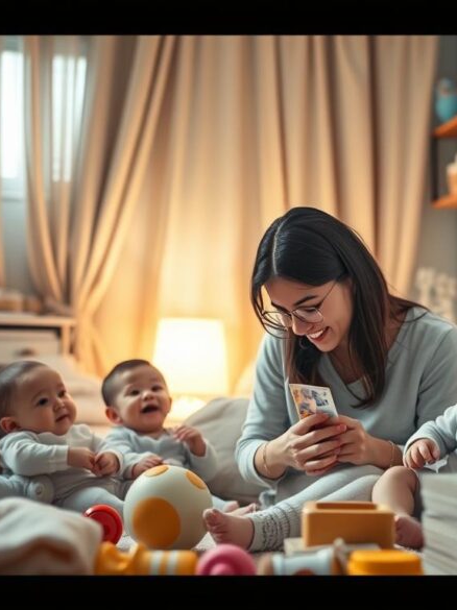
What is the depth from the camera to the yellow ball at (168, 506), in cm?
151.3
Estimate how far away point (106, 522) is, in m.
1.560
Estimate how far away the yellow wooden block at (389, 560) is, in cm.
106.7
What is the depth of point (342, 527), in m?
1.211
